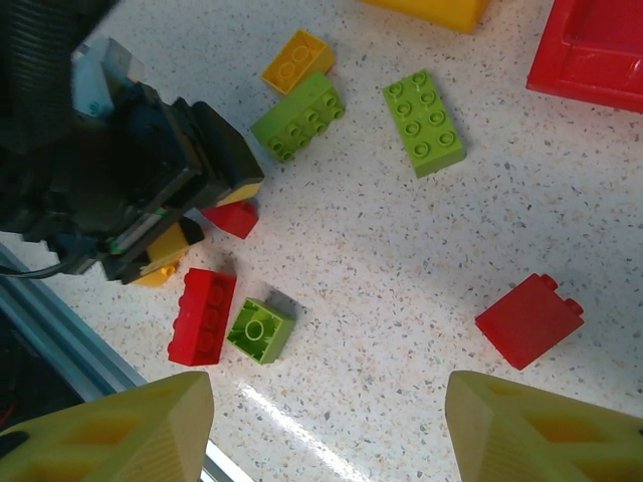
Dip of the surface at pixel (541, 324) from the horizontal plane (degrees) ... 0
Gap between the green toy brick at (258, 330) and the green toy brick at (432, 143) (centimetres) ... 12.1
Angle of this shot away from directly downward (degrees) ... 25
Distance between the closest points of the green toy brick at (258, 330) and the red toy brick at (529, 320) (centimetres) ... 11.2
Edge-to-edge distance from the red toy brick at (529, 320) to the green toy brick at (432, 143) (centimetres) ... 8.4
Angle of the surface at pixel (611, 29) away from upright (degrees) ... 88
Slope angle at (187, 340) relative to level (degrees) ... 2
